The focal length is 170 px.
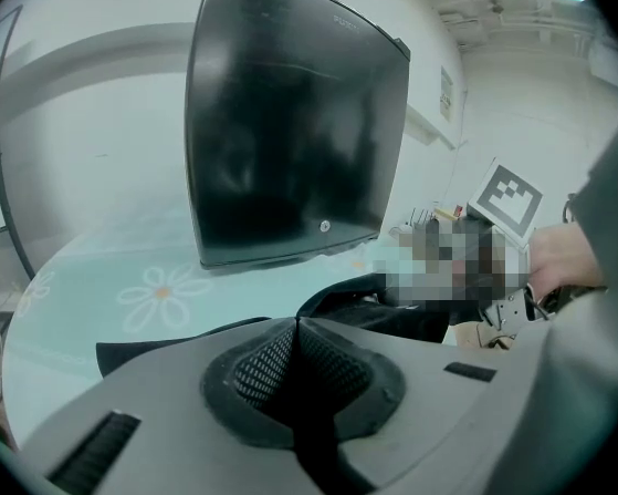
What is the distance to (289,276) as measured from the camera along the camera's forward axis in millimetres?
287

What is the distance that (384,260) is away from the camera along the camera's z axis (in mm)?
358

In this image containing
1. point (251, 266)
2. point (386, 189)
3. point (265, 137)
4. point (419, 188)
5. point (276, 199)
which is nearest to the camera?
point (265, 137)

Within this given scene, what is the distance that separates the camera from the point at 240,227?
0.733 feet

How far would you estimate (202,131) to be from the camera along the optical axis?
0.142 m

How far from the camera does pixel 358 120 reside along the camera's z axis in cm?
22.0

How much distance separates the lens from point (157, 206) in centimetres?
47.9

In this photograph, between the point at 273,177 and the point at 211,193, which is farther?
the point at 273,177

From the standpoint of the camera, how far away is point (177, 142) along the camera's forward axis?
42.2 cm

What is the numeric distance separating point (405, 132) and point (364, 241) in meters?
1.453

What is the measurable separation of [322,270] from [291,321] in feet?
0.682

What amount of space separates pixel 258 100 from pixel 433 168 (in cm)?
243.9

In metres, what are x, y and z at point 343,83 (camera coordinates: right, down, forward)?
(0.054, -0.238, 0.177)

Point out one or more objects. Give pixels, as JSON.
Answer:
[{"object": "black bag", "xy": [166, 343]}]

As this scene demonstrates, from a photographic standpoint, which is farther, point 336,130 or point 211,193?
point 336,130

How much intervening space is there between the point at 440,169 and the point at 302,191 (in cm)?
264.4

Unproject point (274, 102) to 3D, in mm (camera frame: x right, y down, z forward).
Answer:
(-40, -176, 158)

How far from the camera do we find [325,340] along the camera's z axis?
8.1 cm
